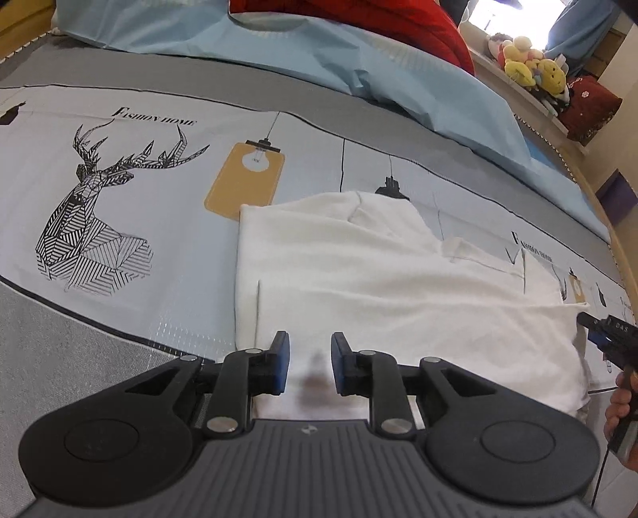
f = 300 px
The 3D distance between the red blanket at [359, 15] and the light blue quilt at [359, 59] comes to eleven centimetres.
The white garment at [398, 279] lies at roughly twenty-six centimetres from the camera.
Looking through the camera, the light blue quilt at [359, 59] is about forty-five centimetres away.
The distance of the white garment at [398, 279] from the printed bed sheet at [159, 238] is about twenty-one centimetres.
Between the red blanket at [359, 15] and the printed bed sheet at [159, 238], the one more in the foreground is the printed bed sheet.
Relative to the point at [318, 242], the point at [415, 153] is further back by seventeen centimetres.
